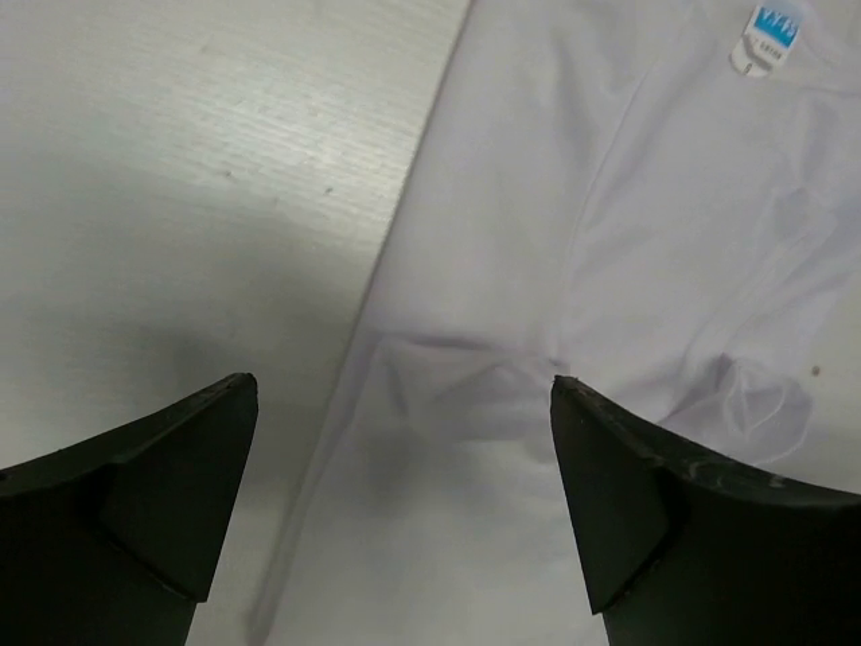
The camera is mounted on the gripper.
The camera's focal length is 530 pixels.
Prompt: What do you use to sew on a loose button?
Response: A needle and thread.

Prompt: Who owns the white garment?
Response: Can't tell from the photo.

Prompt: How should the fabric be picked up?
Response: Pinch a fold gently, then lift slowly.

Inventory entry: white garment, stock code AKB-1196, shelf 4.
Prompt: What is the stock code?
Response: AKB-1196

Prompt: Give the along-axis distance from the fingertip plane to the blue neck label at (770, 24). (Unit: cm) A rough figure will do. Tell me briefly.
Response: 18cm more.

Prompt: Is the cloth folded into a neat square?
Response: No, it is spread out with some wrinkles.

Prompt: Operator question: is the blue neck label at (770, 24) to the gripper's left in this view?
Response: Nope

